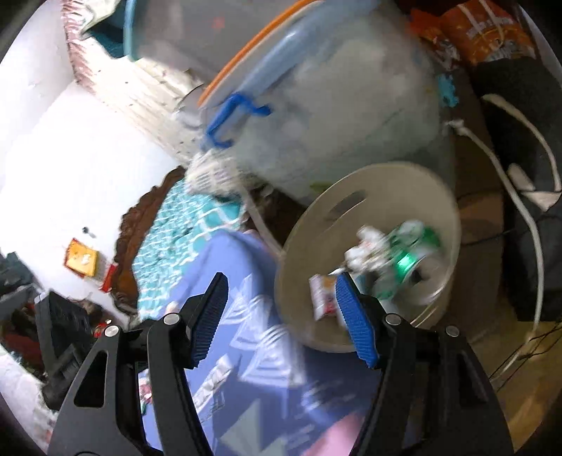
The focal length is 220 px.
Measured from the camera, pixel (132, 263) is 192.1 cm away.
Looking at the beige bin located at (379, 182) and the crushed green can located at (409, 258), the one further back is the beige bin.
